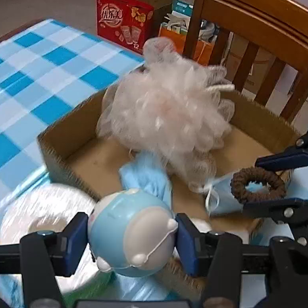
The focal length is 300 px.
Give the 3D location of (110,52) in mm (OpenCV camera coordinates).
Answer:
(-85, -204, 569)

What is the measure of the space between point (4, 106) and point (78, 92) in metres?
0.131

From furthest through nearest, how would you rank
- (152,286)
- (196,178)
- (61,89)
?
(61,89)
(196,178)
(152,286)

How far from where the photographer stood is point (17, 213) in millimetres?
244

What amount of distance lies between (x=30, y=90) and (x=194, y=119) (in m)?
0.315

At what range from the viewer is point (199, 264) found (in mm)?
104

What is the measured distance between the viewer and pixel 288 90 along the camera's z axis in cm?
174.3

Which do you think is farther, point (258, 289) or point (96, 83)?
point (96, 83)

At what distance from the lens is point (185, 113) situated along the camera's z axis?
1.080 ft

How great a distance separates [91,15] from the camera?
2186mm

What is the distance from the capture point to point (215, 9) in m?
0.701

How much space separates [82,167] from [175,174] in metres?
0.123

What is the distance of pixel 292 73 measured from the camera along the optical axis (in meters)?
1.662

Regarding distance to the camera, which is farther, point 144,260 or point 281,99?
point 281,99

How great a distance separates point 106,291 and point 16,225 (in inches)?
5.13

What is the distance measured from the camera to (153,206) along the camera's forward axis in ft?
0.435

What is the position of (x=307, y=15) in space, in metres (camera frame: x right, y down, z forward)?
(0.358, -0.314, 0.562)

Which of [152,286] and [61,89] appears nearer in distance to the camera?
[152,286]

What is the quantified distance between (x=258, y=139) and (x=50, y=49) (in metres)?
0.444

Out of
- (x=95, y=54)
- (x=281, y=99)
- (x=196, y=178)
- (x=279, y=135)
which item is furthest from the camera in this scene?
(x=281, y=99)

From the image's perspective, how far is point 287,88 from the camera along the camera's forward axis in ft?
5.713

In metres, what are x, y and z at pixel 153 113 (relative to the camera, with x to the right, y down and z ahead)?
(-0.001, -0.046, 0.331)

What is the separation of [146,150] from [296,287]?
0.281 metres
